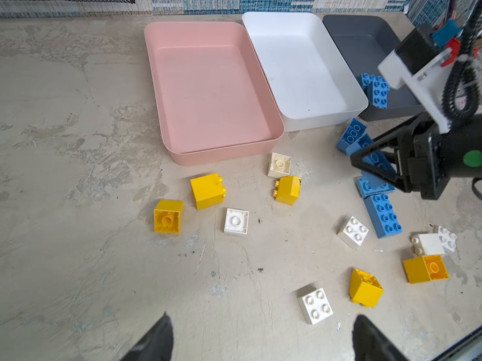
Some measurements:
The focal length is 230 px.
(1) Between the blue brick at x=378, y=206 and the yellow brick at x=209, y=192, which object is the closer one to the gripper's fingertips?
Solution: yellow brick
(2) If the robot picked up the yellow brick at x=209, y=192 and carried it over to the pink tray at x=221, y=121, would it move up or down in the image?
Solution: up
(3) Is the pink tray at x=221, y=121 to the right of the tool center point of the end effector?
Solution: no
(4) would the gripper's fingertips end up beyond the pink tray at x=221, y=121 after going 0.8 meters forward?
Solution: yes
